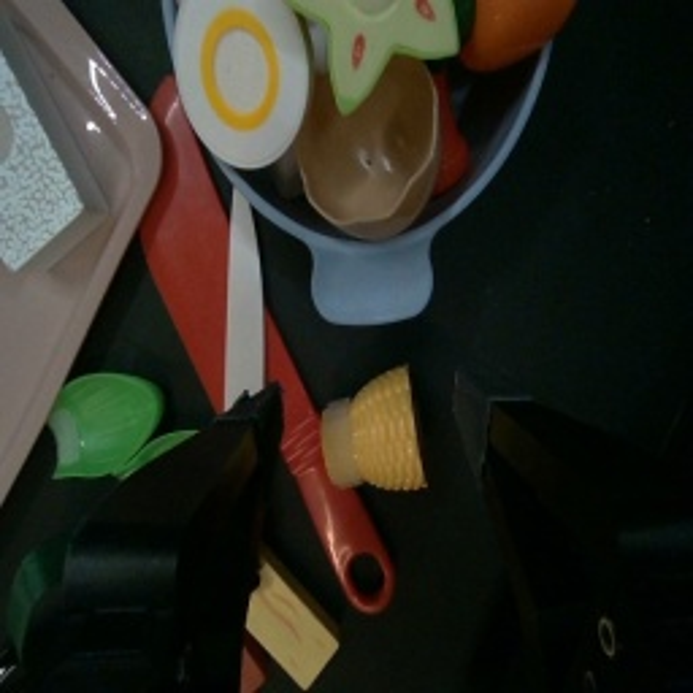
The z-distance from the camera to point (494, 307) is 202 millimeters.
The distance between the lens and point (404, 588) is 218 millimeters.
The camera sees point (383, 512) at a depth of 213 millimeters.
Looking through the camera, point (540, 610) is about 100 millimeters away.
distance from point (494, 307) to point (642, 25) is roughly 114 millimeters
